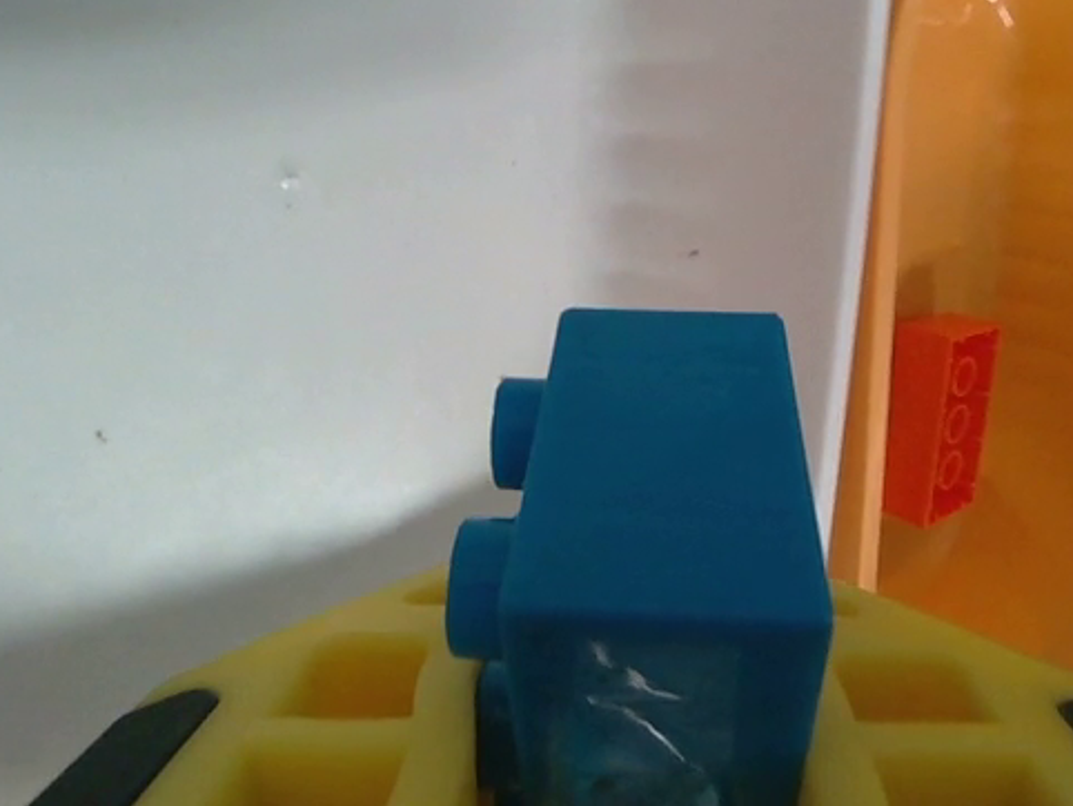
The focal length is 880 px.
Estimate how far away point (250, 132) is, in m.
0.15
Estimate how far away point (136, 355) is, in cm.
14.5
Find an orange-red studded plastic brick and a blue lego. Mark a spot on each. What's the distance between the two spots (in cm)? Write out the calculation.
Orange-red studded plastic brick: at (944, 355), depth ≈ 27.1 cm
Blue lego: at (648, 615), depth ≈ 5.2 cm
Difference across the image ≈ 9.6 cm
Depth difference = 27.1 − 5.2 = 21.9 cm
Distance = √(difference across the image² + depth difference²) = √(9.6² + 21.9²) = 23.9 cm
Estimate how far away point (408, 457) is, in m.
0.18
